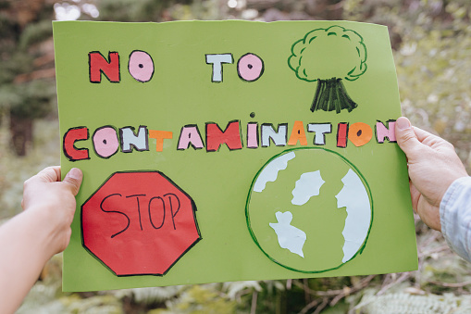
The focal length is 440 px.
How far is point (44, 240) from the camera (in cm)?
46.1
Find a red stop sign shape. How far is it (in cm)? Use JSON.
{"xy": [139, 223], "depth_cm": 53.9}
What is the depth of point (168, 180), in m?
0.542
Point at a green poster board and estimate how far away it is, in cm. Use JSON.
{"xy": [231, 152], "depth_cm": 55.0}
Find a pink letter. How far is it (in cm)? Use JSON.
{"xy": [141, 66], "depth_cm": 54.3}
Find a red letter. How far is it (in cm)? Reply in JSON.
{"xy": [223, 136], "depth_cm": 55.0}
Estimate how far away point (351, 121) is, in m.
0.560
